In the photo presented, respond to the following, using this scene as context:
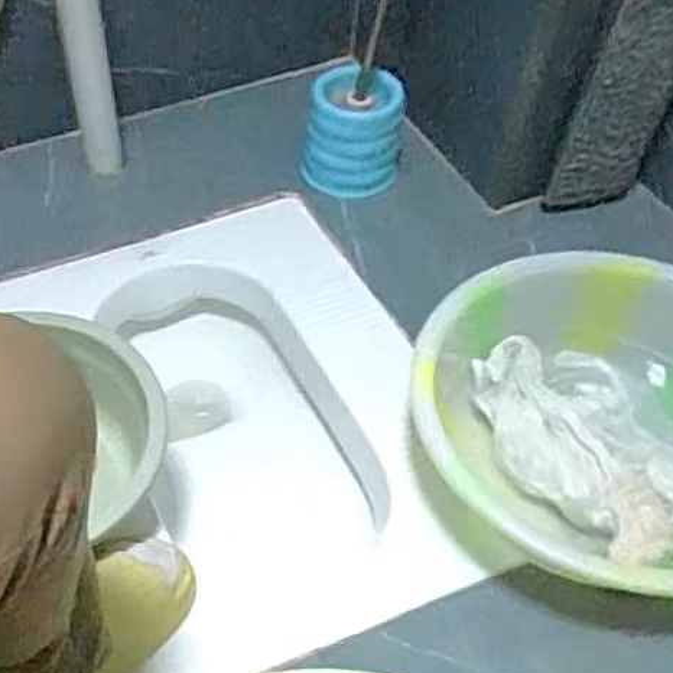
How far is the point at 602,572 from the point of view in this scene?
0.683 metres

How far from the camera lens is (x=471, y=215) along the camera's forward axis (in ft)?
3.771

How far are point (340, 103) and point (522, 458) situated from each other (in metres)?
0.493

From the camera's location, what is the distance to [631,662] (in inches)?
29.41

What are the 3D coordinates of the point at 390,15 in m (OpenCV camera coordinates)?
(0.053, -0.353, 0.977)

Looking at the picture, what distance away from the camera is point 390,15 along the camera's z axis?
0.977 m

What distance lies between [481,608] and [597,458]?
17.9 cm

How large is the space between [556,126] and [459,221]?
6.49 inches

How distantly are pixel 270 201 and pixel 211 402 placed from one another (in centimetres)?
27.3

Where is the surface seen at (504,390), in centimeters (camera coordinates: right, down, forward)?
(16.5, 5.8, 87.1)

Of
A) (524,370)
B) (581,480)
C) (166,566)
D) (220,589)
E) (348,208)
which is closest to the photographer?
(166,566)

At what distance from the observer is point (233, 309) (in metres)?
1.075

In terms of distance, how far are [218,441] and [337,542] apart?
20.2 centimetres

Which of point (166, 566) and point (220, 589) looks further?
point (220, 589)

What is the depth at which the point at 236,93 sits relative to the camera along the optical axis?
123.7cm

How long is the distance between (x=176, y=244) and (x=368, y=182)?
261 mm

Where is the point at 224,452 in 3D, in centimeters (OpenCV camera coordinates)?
(-14.6, 15.1, 104.4)

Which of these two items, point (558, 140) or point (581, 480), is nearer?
point (581, 480)

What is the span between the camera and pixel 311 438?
1.058 m

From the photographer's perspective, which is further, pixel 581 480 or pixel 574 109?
pixel 574 109

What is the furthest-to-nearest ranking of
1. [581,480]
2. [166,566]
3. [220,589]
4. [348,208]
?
1. [348,208]
2. [220,589]
3. [581,480]
4. [166,566]

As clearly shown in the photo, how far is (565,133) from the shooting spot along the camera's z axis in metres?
1.061

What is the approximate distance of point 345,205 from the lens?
1123 millimetres
